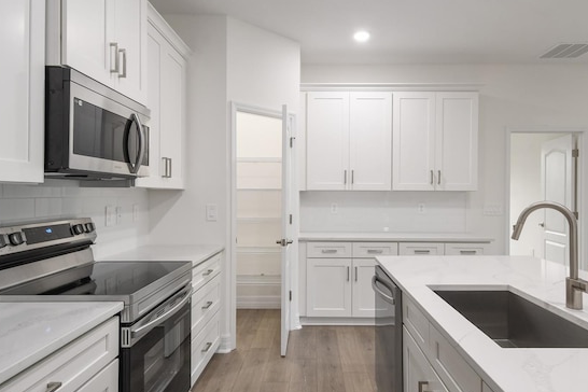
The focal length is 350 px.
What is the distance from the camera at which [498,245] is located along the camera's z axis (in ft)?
13.0

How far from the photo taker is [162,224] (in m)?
2.97

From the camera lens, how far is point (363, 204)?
4060 mm

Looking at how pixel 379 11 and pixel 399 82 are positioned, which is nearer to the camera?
pixel 379 11

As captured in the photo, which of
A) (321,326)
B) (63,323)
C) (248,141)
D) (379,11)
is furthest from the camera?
(248,141)

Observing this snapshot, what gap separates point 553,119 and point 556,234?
4.82ft

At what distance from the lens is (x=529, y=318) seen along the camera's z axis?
4.36 feet

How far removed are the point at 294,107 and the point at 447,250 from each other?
2094mm

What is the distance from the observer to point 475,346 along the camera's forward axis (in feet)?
2.90

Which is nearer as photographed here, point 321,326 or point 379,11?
point 379,11

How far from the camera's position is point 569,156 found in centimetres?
405

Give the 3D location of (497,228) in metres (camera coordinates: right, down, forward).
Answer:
(2.36, 0.38, 3.96)

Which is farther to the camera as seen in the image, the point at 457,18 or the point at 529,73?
the point at 529,73

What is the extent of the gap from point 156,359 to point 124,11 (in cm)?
173

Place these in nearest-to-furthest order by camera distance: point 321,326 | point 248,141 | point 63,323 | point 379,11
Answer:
point 63,323, point 379,11, point 321,326, point 248,141

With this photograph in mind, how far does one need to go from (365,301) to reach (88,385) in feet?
8.99

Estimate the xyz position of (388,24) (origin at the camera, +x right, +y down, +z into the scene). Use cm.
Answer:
(85, -154, 306)

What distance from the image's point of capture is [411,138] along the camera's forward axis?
12.2 ft

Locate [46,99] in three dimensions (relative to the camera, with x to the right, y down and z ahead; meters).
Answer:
(-0.91, -0.36, 1.34)

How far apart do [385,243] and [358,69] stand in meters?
2.04

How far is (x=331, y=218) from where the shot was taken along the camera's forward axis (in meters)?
4.08

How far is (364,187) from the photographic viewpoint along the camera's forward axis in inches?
148

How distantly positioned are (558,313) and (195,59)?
2954mm
